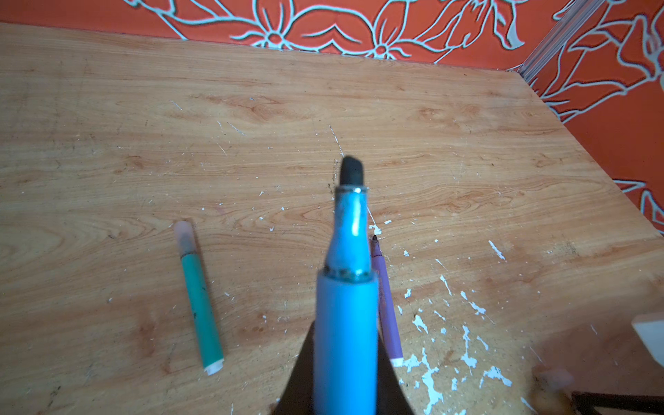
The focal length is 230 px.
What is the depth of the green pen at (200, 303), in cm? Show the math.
True size ≈ 13.8 cm
Opposite edges: (182, 220), (215, 372)
Size in the image = √((215 - 182)² + (372 - 220)²) = 156 px
Depth = focal length × true size / size in the image = 230 × 13.8 / 156 = 20.3 cm
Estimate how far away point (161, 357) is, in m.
0.19
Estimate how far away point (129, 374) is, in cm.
18.4
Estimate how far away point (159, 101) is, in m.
0.32
